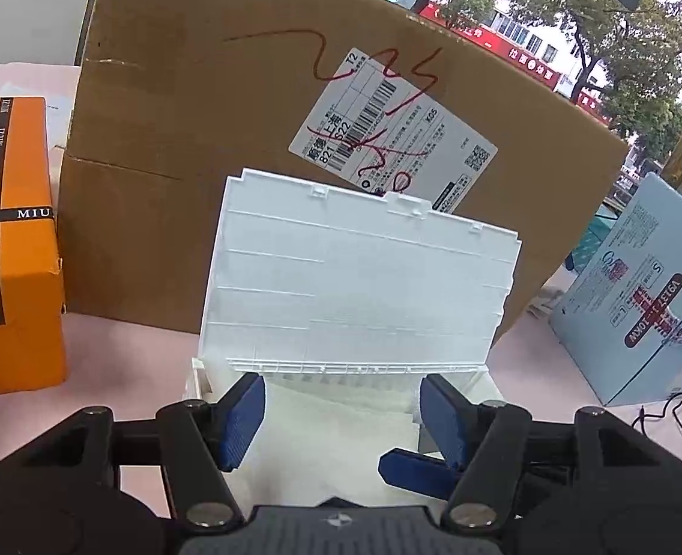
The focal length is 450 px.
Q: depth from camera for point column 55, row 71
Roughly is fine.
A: Approximately 683 millimetres.
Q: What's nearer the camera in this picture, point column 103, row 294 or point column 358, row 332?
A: Point column 358, row 332.
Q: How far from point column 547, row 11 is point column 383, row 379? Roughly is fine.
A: Approximately 4264 millimetres.
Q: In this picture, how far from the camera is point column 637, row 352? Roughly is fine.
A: Approximately 490 millimetres.
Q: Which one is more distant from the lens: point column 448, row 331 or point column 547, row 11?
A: Point column 547, row 11.
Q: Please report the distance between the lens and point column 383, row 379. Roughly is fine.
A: Approximately 281 millimetres.
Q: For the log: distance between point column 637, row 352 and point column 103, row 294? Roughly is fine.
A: Approximately 603 millimetres.
